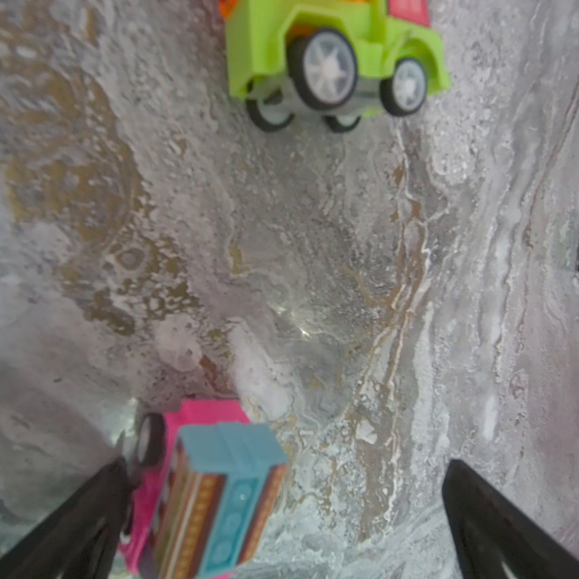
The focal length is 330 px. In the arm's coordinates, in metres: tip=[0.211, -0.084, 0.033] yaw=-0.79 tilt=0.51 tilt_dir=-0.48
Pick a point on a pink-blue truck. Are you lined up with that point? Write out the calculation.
Pink-blue truck: at (209, 502)
Going straight down, the gripper lands at: (254, 426)
Gap right in the picture ≈ -0.023 m
Gap up in the picture ≈ 0.012 m (as if seen from straight overhead; perspective puts the point's pixel below the landing spot)
Picture right, in the arm's axes = (cos(yaw), sin(yaw)) = (cos(-0.79), sin(-0.79)) = (0.704, -0.710)
Picture up, in the arm's axes = (-sin(yaw), cos(yaw)) = (0.710, 0.704)
Move = gap right * picture right + gap up * picture up = -0.023 * (0.704, -0.710) + 0.012 * (0.710, 0.704) = (-0.008, 0.025) m
New position = tip + move = (0.211, -0.084) + (-0.008, 0.025) = (0.203, -0.059) m
Distance to move = sqrt((-0.008)^2 + 0.025^2) = 0.026 m
Lined up (within 0.02 m)? 0.026 >= 0.02, so no
